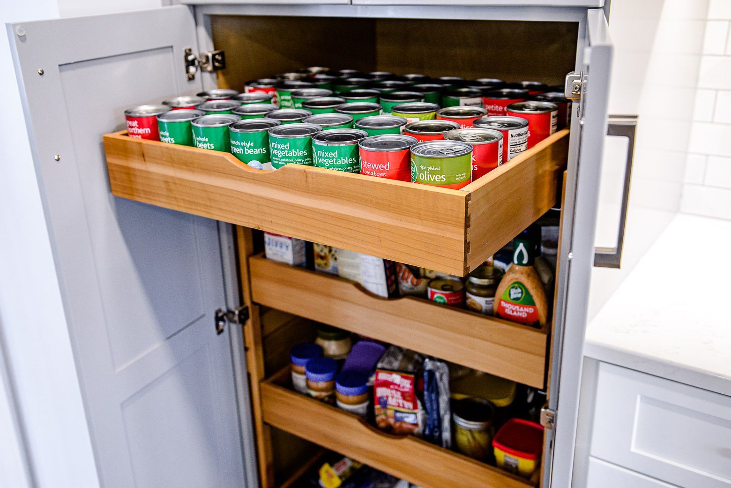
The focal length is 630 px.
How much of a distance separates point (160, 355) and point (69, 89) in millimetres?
566

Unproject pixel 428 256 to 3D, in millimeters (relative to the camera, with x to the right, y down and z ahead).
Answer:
(84, 16, 835)

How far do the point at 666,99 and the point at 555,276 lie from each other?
394 mm

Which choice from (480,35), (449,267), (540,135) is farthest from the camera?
(480,35)

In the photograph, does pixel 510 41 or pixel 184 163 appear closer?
pixel 184 163

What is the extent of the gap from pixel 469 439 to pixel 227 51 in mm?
988

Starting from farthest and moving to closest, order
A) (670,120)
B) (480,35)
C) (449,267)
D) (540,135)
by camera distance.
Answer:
1. (480,35)
2. (670,120)
3. (540,135)
4. (449,267)

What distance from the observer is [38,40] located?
3.24 feet

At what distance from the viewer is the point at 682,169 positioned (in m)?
1.51

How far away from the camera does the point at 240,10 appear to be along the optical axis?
4.02 ft

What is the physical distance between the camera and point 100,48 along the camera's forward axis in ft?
3.56

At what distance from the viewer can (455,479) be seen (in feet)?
4.22

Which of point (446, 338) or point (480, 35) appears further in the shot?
point (480, 35)

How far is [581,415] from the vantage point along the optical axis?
1060 mm

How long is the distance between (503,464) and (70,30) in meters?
1.12

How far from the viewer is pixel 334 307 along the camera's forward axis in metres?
1.33

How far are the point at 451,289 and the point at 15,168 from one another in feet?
2.70

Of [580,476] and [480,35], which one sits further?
[480,35]

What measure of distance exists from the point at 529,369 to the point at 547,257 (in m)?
0.25

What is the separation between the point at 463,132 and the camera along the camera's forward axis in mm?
966

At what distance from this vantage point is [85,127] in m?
1.10

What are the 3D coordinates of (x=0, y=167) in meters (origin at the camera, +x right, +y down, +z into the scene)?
(-0.65, -0.14, 1.12)

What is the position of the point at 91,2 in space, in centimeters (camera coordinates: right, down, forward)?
(-50, -44, 114)
